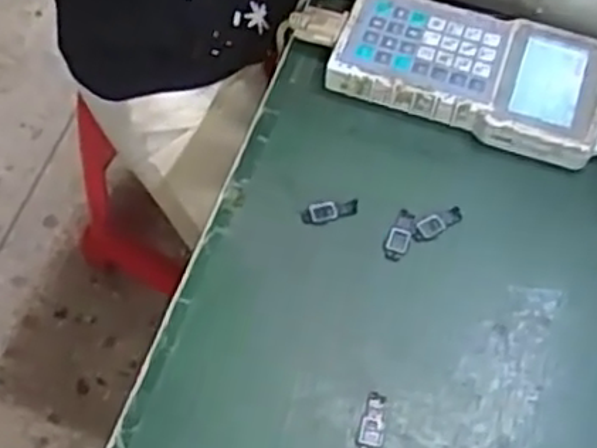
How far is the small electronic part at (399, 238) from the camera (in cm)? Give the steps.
Edge pixels: (413, 214), (387, 259)
Real size ≈ 3.6 cm
Size in pixels = √((413 - 387)² + (259 - 214)²) = 52 px
Focal length ≈ 880 px
Depth = focal length · real size / size in pixels = 880 · 3.6 / 52 = 60.9 cm
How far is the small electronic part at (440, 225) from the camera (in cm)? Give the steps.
Edge pixels: (413, 234), (461, 214)
Real size ≈ 3.7 cm
Size in pixels = √((461 - 413)² + (234 - 214)²) = 52 px
Depth = focal length · real size / size in pixels = 880 · 3.7 / 52 = 62.6 cm
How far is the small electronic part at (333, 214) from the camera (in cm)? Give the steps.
Edge pixels: (300, 215), (357, 209)
Real size ≈ 4.1 cm
Size in pixels = √((357 - 300)² + (215 - 209)²) = 57 px
Depth = focal length · real size / size in pixels = 880 · 4.1 / 57 = 63.3 cm
